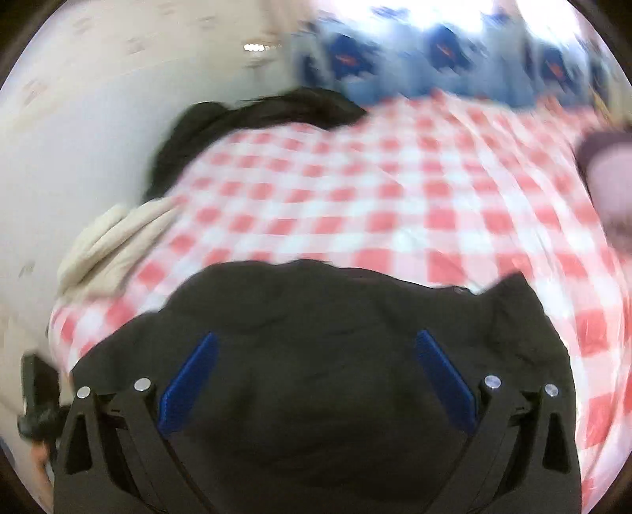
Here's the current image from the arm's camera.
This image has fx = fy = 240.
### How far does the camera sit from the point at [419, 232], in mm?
Around 353 millimetres.

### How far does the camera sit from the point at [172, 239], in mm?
Around 488 millimetres.

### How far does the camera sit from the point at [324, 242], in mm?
Around 423 millimetres.

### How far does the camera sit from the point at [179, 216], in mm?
Around 538 millimetres.

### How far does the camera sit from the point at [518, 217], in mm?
Around 292 millimetres.

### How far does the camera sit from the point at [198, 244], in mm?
Around 498 millimetres.

